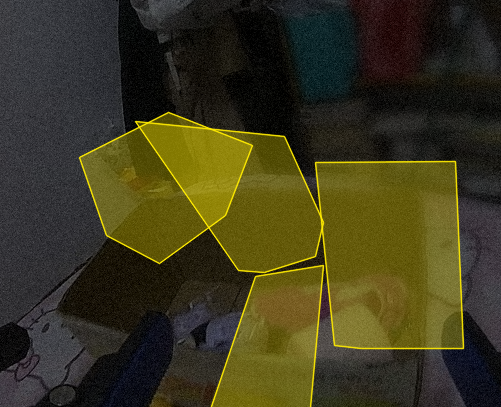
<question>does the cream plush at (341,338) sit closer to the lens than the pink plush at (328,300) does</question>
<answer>yes</answer>
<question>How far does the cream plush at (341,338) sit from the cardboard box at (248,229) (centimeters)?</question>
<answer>14.2</answer>
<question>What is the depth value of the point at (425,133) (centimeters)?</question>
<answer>84.1</answer>
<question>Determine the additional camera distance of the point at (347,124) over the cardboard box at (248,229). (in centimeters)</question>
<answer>72.6</answer>
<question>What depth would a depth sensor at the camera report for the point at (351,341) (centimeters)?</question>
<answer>20.7</answer>
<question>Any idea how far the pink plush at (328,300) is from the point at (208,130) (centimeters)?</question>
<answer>99.4</answer>
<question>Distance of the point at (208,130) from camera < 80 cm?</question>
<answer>no</answer>
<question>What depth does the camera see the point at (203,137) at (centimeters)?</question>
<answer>120.1</answer>
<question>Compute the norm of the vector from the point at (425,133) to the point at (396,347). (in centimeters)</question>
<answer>70.8</answer>
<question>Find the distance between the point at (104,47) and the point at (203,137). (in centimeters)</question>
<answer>49.3</answer>
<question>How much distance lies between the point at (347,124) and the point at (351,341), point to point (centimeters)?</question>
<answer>92.8</answer>
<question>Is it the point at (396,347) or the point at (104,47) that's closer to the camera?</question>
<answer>point at (396,347)</answer>
